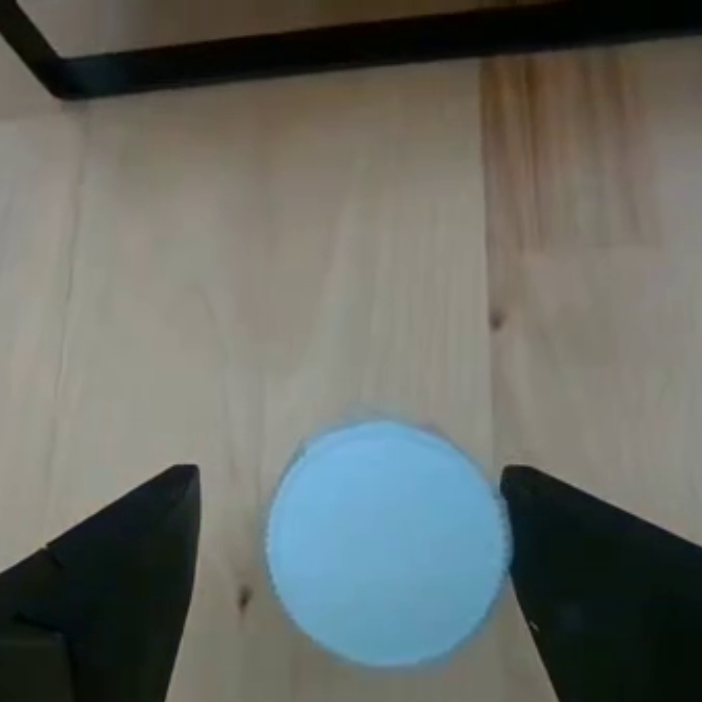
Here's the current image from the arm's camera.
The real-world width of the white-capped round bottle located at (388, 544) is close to 2.7 centimetres.
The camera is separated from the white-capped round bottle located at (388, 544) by 7.4 centimetres.
